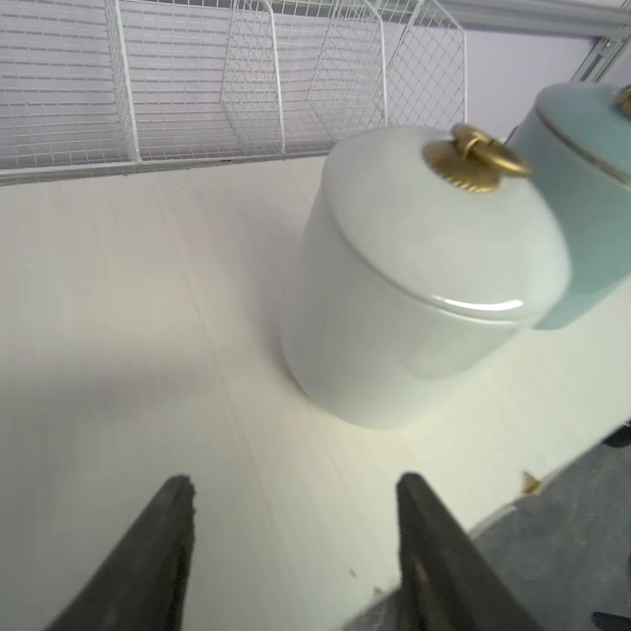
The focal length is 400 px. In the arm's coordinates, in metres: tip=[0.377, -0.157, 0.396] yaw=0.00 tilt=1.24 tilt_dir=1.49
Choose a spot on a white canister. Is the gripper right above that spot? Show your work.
White canister: pixel (419, 278)
Spot straight below the gripper: (261, 535)
Error right in the picture ~ 0.024 m
Error up in the picture ~ 0.035 m
Picture right, in the arm's axes = (cos(yaw), sin(yaw)) = (cos(0.00), sin(0.00)) = (1.000, 0.000)
Picture up, in the arm's axes = (-sin(yaw), cos(yaw)) = (0.000, 1.000)
Move = error right * picture right + error up * picture up = 0.024 * (1.000, 0.000) + 0.035 * (0.000, 1.000) = (0.024, 0.035) m
Goal = tip + move = (0.377, -0.157) + (0.024, 0.035) = (0.401, -0.122) m
Length of the move = sqrt(0.024**2 + 0.035**2) = 0.042 m
Lined up (within 0.02 m)? 0.042 >= 0.02, so no
